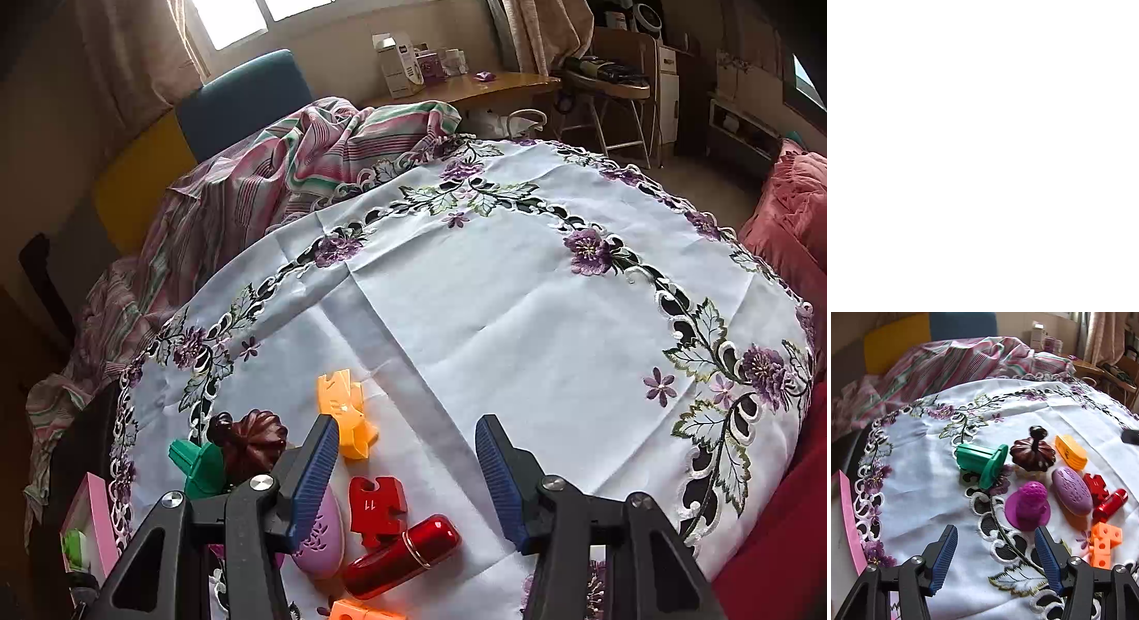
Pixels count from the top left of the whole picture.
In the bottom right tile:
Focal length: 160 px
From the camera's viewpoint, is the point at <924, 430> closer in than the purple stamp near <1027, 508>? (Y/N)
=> N
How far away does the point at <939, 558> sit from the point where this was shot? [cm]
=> 7.5 centimetres
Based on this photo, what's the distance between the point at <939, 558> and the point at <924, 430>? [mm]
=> 268 millimetres
